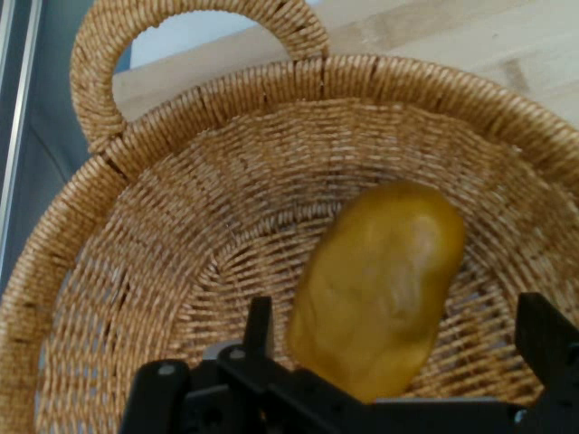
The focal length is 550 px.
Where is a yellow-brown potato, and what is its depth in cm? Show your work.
Location: (380, 285)
Endpoints: (306, 264), (443, 310)
Size in the image = sqrt((443 - 306)^2 + (310 - 264)^2) = 145 px
True size: about 5.6 cm
Distance = focal length * true size / size in the image = 550 * 5.6 / 145 = 21.2 cm
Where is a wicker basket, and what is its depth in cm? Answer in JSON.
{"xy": [408, 77], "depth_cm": 21.2}
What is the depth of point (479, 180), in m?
0.242
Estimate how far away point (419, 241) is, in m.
0.210
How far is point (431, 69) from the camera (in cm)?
20.7
